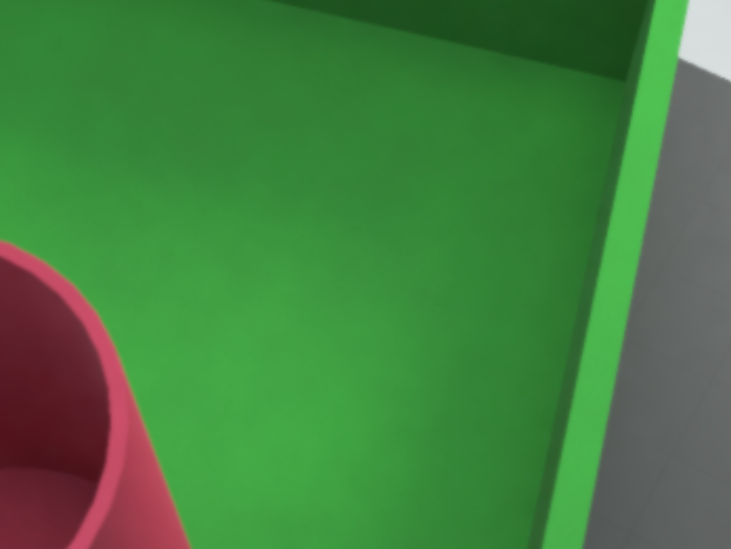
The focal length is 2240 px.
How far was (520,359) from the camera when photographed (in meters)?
0.55

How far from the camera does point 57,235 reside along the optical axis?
0.56 m

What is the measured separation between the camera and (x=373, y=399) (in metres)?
0.54

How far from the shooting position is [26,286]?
40.8 centimetres

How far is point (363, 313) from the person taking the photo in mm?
550

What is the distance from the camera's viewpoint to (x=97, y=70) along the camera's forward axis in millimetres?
586

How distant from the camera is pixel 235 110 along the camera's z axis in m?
0.58

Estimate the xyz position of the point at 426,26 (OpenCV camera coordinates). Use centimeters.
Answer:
(1.6, -6.6, 59.8)

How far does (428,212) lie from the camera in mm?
569

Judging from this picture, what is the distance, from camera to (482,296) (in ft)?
1.82
